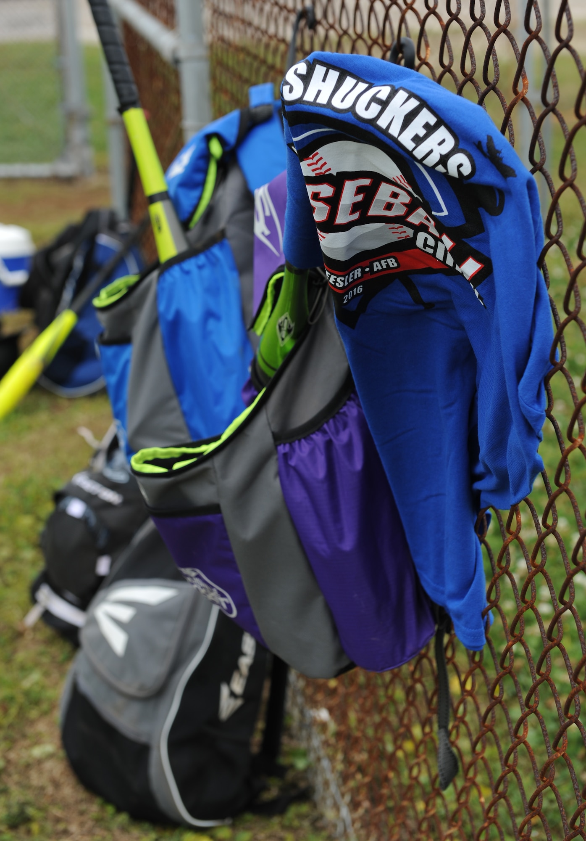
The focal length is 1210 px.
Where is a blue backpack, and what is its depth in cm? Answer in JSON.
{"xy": [195, 291], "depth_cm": 131.3}
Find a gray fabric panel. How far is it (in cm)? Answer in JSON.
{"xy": [274, 556], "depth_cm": 107.0}
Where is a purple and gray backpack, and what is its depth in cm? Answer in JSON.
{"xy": [295, 504], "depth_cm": 104.5}
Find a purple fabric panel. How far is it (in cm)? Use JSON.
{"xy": [355, 541], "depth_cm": 103.5}
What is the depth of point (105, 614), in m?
1.592
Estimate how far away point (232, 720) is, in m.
1.538
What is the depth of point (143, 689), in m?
1.497
